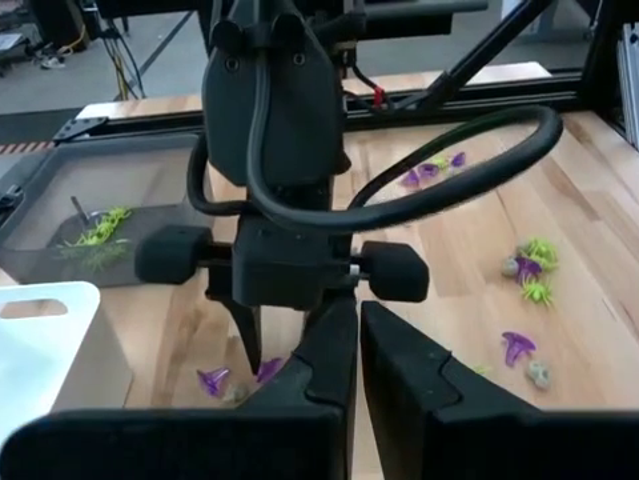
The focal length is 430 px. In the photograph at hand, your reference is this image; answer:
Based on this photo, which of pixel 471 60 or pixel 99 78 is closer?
pixel 471 60

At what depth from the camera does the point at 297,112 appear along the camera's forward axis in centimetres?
18.0

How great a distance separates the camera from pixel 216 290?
0.280 metres

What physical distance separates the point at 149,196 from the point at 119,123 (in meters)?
0.202

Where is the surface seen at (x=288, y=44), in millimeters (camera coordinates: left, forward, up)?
(13, 175, 79)

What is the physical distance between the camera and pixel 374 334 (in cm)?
8.6

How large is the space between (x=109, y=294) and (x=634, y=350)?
43.2 centimetres

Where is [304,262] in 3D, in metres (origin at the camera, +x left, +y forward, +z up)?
(0.007, 0.208, -0.011)

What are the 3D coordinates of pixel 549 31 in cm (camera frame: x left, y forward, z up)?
(-159.1, 297.3, 144.3)

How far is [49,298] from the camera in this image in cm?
29.6

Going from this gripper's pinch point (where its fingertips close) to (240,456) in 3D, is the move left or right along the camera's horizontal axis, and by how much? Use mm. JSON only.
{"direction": "left", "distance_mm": 17}

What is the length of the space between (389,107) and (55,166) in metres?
0.413

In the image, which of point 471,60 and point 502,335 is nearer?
point 502,335

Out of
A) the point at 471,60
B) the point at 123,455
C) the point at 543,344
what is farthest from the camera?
the point at 471,60

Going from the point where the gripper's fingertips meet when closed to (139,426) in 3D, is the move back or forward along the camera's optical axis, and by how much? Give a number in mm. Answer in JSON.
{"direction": "back", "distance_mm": 75}

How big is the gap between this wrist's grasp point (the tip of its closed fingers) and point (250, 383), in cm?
23.0

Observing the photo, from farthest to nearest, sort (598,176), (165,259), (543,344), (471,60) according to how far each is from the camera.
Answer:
(471,60) → (598,176) → (543,344) → (165,259)

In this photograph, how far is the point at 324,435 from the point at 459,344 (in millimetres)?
315

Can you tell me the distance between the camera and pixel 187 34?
3.721 metres

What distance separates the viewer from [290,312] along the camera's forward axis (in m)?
0.362

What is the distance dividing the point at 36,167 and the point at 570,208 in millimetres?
559

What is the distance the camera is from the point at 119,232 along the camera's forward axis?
453mm

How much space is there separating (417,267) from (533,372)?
12.0 cm

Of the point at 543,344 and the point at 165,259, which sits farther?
the point at 543,344

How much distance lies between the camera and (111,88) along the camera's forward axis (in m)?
3.002

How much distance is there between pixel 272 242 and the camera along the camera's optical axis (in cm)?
21.3

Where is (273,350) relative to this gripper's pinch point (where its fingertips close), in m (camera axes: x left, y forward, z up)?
(0.046, 0.226, -0.066)
